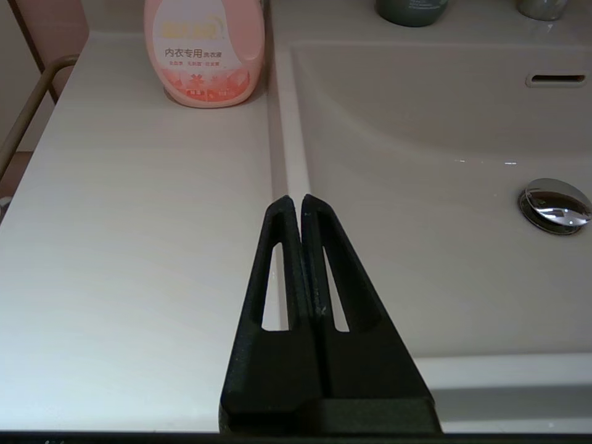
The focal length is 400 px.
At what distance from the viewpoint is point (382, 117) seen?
497 mm

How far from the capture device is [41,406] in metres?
0.25

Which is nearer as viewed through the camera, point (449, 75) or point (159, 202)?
point (159, 202)

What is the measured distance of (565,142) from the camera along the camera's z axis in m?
0.51

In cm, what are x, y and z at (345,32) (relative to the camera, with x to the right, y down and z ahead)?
(5.5, -21.2, 45.5)

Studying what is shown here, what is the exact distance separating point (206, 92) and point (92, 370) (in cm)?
29.6

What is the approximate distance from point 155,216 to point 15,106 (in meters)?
0.45

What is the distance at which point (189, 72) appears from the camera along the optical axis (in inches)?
15.93

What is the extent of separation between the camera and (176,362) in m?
0.28

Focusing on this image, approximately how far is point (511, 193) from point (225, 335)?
0.37 metres

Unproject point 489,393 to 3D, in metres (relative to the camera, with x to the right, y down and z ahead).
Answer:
(0.108, 0.096, 0.230)

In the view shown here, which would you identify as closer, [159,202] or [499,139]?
[159,202]

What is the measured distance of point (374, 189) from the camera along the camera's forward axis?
1.492 feet

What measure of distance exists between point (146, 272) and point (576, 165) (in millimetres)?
509

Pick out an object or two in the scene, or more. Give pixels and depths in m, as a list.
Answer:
- counter [125,247]: 0.330 m

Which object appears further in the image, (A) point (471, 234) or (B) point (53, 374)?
(A) point (471, 234)

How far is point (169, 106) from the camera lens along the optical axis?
44.3 centimetres

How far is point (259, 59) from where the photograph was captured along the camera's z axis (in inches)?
16.41
